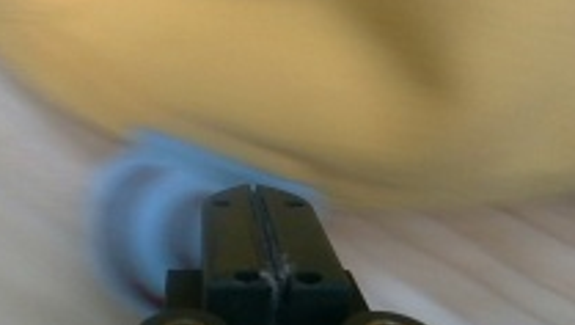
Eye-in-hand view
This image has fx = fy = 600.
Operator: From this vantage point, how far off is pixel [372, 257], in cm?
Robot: Approx. 14.4 cm.
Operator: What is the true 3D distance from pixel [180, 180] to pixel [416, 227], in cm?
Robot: Approx. 6.3 cm.
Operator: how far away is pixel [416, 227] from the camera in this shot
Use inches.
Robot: Approx. 6.0 in.
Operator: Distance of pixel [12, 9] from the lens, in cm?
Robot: Approx. 11.9 cm.
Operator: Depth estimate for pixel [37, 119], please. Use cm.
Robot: Approx. 13.2 cm.
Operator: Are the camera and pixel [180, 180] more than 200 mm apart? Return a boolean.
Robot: False
